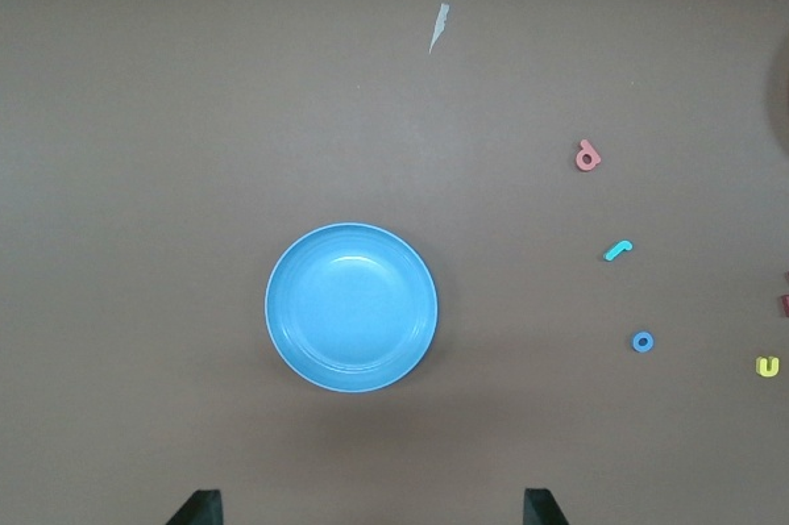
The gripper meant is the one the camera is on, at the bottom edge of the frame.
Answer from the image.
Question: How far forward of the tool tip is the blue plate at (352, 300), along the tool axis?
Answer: 44.5 centimetres forward.

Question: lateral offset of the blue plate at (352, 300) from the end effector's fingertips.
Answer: Just about 5.5 centimetres to the left.

